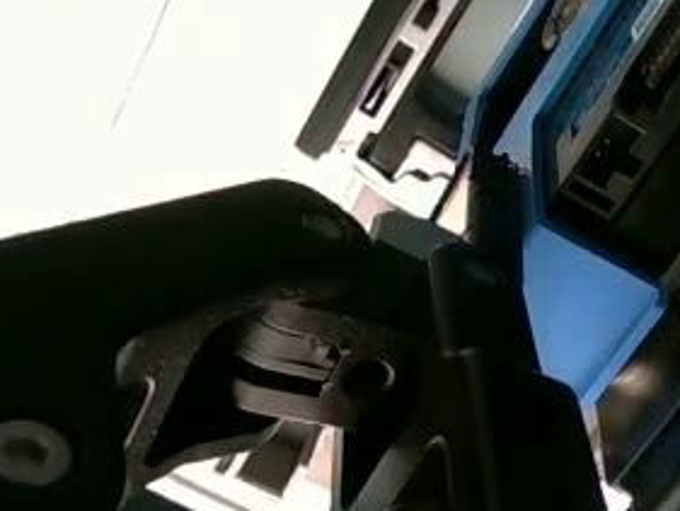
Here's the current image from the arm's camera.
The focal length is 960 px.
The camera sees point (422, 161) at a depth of 313 mm.
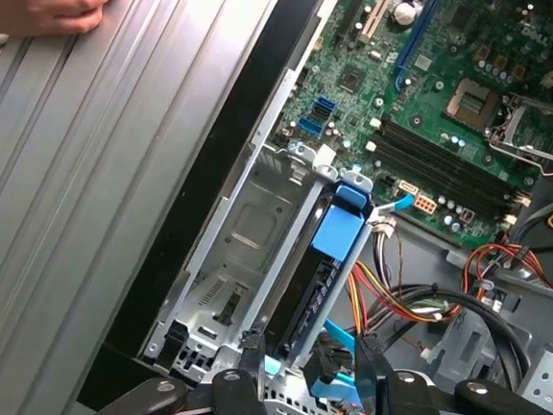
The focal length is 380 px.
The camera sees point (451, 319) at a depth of 316 mm.
